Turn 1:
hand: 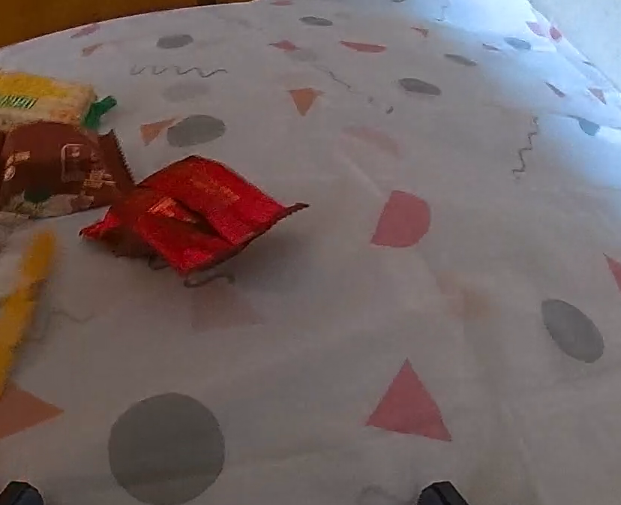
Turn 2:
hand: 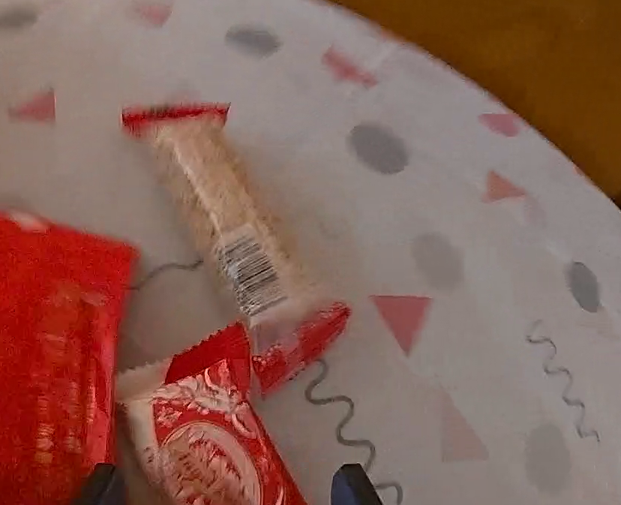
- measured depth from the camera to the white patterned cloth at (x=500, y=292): 20.2 cm
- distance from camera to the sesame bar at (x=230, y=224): 15.0 cm
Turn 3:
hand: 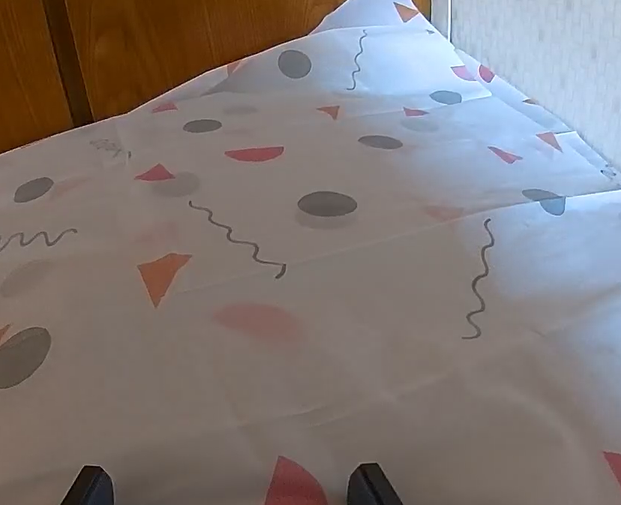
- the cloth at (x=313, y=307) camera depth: 17.1 cm
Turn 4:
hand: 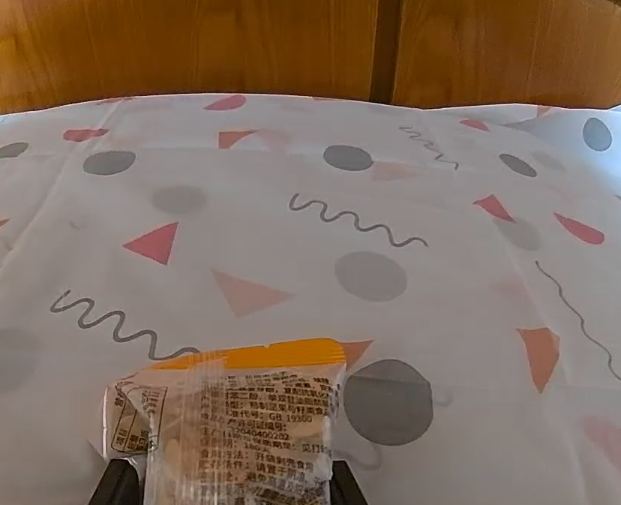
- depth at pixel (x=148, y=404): 9.6 cm
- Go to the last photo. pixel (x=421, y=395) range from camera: 14.1 cm
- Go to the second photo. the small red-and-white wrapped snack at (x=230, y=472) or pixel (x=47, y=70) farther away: Pixel (x=47, y=70)
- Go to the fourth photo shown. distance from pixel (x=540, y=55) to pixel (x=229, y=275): 34.9 cm
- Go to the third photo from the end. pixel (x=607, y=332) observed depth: 22.1 cm
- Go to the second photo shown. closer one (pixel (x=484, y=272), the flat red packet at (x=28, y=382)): The flat red packet at (x=28, y=382)
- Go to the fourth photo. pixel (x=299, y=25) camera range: 34.6 cm
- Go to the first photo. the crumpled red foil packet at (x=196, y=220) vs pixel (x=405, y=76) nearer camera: The crumpled red foil packet at (x=196, y=220)
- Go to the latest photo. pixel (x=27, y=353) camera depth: 13.6 cm
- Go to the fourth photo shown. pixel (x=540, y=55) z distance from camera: 34.7 cm
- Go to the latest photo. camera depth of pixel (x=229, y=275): 17.8 cm
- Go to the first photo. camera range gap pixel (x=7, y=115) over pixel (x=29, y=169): 4.1 cm
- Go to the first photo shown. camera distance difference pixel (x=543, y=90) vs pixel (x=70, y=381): 22.8 cm
